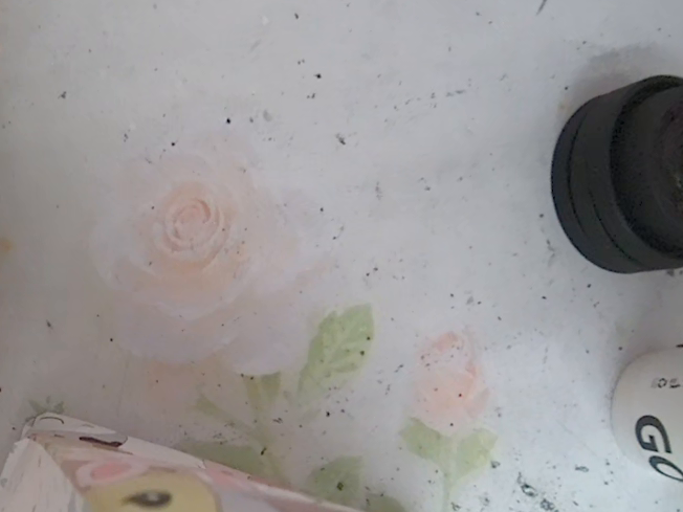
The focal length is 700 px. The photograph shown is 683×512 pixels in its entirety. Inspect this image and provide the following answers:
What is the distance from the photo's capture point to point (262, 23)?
0.362m

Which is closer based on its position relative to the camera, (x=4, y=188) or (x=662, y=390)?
(x=4, y=188)

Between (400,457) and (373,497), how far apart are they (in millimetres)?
24

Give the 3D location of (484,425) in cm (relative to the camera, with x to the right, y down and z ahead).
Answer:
(6.7, 8.2, 39.8)

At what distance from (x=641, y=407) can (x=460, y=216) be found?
12.7 cm

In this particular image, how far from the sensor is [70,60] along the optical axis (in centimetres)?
31.2

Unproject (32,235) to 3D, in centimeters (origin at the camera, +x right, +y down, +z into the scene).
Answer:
(-13.4, -1.1, 29.4)

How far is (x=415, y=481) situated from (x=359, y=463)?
32 millimetres

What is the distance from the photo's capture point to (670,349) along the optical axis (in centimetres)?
46.0

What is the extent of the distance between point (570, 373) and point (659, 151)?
0.107 metres

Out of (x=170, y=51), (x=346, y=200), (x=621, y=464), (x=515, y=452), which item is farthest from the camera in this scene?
(x=621, y=464)

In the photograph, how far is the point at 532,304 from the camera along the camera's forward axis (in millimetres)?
420

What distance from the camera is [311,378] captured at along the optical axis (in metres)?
0.354

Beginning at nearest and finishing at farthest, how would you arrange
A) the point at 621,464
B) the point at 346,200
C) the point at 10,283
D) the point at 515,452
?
the point at 10,283, the point at 346,200, the point at 515,452, the point at 621,464

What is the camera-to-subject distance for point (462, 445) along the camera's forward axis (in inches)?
15.40

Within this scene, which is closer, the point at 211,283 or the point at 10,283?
the point at 10,283

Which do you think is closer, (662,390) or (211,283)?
(211,283)

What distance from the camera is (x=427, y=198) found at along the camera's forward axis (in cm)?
39.6

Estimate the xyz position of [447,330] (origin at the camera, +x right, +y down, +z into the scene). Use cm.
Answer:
(4.8, 3.7, 39.4)

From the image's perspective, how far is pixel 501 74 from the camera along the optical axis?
0.425 meters

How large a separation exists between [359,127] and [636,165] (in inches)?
5.01

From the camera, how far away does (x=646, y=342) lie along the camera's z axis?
17.82 inches

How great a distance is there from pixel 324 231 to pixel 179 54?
105 mm
